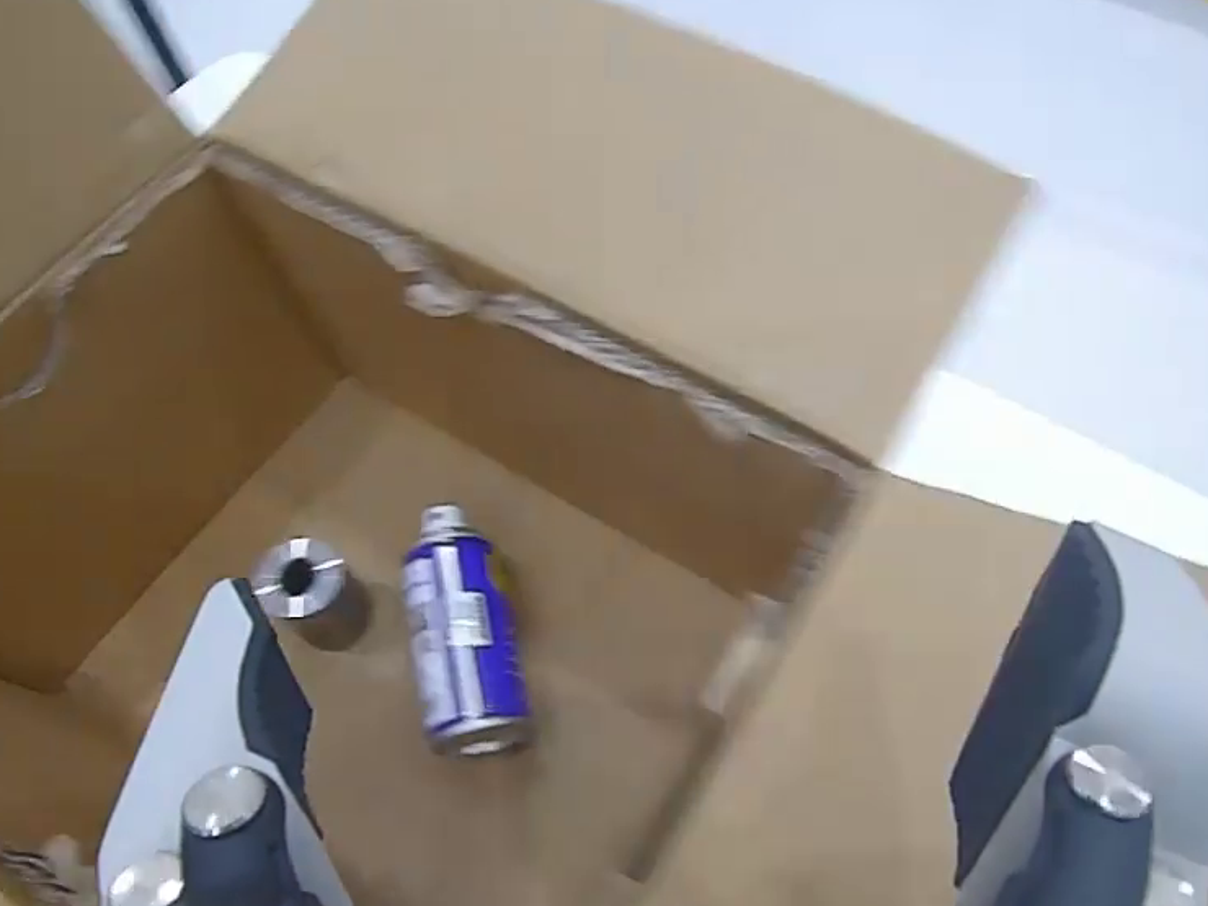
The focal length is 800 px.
Along the image's vertical axis, the box at (15,358) is displaced from the metal cylinder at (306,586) in this direction: up.
Centring the box at (15,358) horizontally in the photo means moving it to the right.
In the camera's frame, moving the can at (466,640) to where the box at (15,358) is takes 15.8 centimeters left, 11.6 centimeters up and 5.3 centimeters back.
Horizontal centring requires the metal cylinder to move toward the right.
